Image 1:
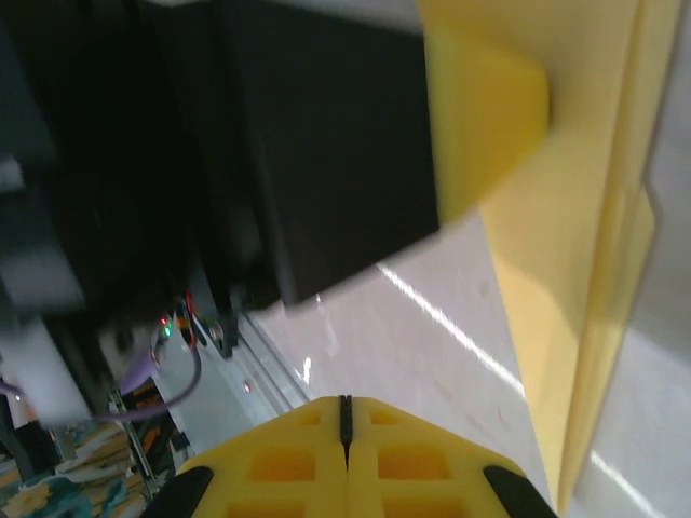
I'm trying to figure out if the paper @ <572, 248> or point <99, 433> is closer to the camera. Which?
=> paper @ <572, 248>
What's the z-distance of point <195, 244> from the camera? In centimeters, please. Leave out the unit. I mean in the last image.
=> 8.6
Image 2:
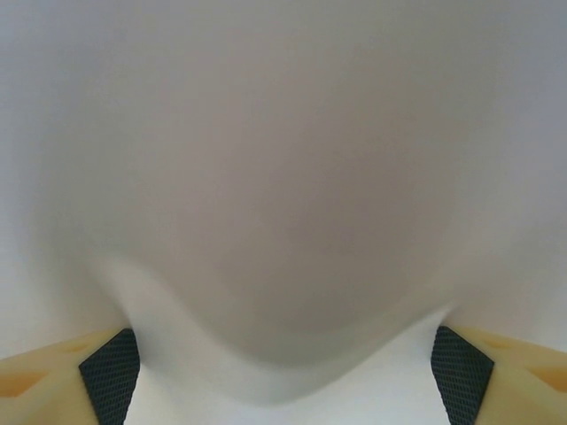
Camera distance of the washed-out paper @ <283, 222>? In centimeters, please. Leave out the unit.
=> 7.6
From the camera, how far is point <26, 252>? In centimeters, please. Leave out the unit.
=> 8.0
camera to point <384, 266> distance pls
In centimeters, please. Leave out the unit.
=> 8.1
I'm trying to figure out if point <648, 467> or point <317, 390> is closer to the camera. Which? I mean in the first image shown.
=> point <648, 467>
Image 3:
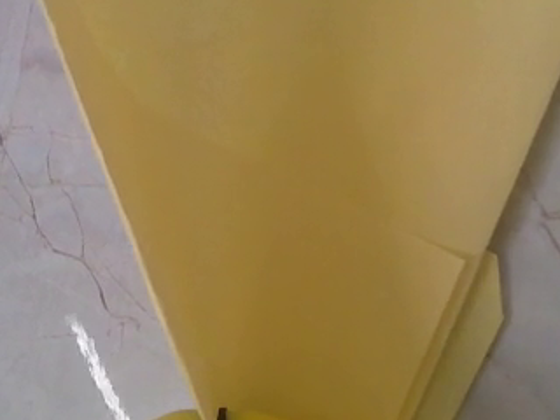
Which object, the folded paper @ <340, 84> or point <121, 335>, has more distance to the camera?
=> point <121, 335>
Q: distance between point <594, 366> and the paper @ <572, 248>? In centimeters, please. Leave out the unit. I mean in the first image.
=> 3.1
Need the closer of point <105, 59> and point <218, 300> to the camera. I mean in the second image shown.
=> point <105, 59>
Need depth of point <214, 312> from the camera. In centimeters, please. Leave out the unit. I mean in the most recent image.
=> 10.1
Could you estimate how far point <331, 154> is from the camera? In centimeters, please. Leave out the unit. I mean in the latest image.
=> 9.3
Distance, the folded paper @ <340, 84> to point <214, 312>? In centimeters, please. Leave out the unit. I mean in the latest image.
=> 3.7
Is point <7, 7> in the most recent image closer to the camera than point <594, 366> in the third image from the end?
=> no
